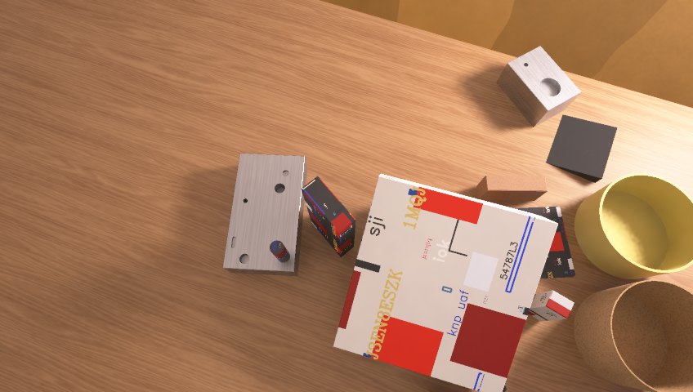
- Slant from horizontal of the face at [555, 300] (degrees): 0
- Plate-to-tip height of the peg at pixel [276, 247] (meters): 0.048
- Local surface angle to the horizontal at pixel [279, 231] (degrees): 0
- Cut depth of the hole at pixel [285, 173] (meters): 0.004
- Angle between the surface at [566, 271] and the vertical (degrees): 90
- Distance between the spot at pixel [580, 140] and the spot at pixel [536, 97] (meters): 0.085
